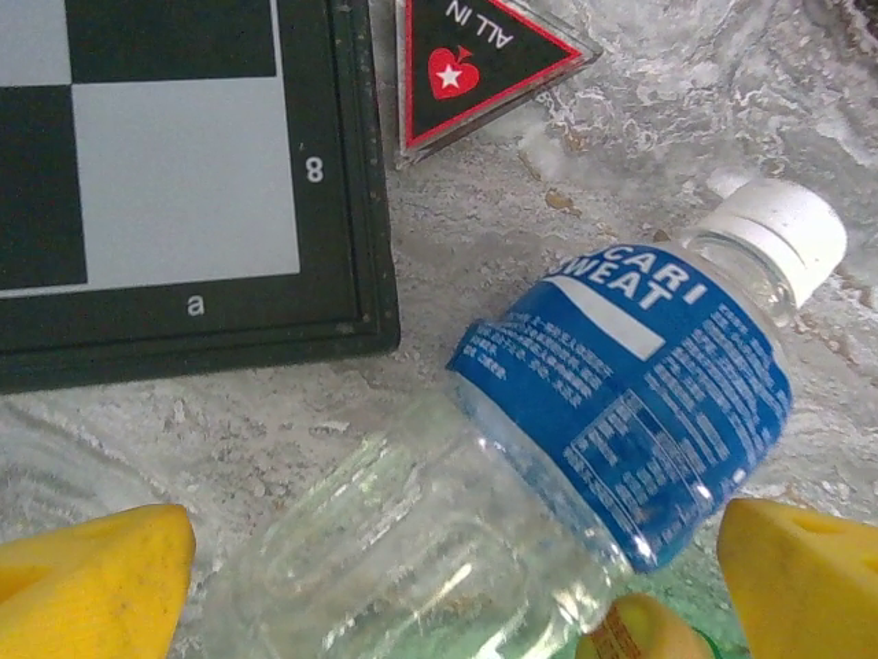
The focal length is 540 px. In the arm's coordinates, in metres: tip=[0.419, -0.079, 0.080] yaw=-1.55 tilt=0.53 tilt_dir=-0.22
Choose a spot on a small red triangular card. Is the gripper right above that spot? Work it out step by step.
Small red triangular card: at (473, 55)
Spot straight below the gripper: (423, 468)
Offset right in the image ≈ 0.012 m
Offset up in the image ≈ 0.116 m
Image right, in the arm's axes = (cos(yaw), sin(yaw)) = (cos(-1.55), sin(-1.55)) = (0.021, -1.000)
Image up, in the arm's axes = (-sin(yaw), cos(yaw)) = (1.000, 0.021)
Move = offset right · image right + offset up · image up = 0.012 · (0.021, -1.000) + 0.116 · (1.000, 0.021) = (0.116, -0.010) m
New position = tip + move = (0.419, -0.079) + (0.116, -0.010) = (0.535, -0.089) m
Length of the move = √(0.116² + (-0.010)²) = 0.116 m
Lined up (within 0.02 m)? 0.116 ≥ 0.02, so no
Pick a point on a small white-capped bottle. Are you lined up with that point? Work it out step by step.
Small white-capped bottle: at (601, 415)
Spot straight below the gripper: (423, 468)
Offset right in the image ≈ 0.026 m
Offset up in the image ≈ 0.019 m
Image right, in the arm's axes = (cos(yaw), sin(yaw)) = (cos(-1.55), sin(-1.55)) = (0.021, -1.000)
Image up, in the arm's axes = (-sin(yaw), cos(yaw)) = (1.000, 0.021)
Move = offset right · image right + offset up · image up = 0.026 · (0.021, -1.000) + 0.019 · (1.000, 0.021) = (0.020, -0.026) m
New position = tip + move = (0.419, -0.079) + (0.020, -0.026) = (0.439, -0.105) m
Length of the move = √(0.020² + (-0.026)²) = 0.033 m
Lined up (within 0.02 m)? 0.033 ≥ 0.02, so no
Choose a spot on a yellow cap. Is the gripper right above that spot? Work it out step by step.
Yellow cap: at (638, 628)
Spot straight below the gripper: (423, 468)
Offset right in the image ≈ 0.047 m
Offset up in the image ≈ -0.033 m
Image right, in the arm's axes = (cos(yaw), sin(yaw)) = (cos(-1.55), sin(-1.55)) = (0.021, -1.000)
Image up, in the arm's axes = (-sin(yaw), cos(yaw)) = (1.000, 0.021)
Move = offset right · image right + offset up · image up = 0.047 · (0.021, -1.000) + (-0.033) · (1.000, 0.021) = (-0.032, -0.048) m
New position = tip + move = (0.419, -0.079) + (-0.032, -0.048) = (0.387, -0.127) m
Length of the move = √((-0.032)² + (-0.048)²) = 0.058 m
Lined up (within 0.02 m)? 0.058 ≥ 0.02, so no
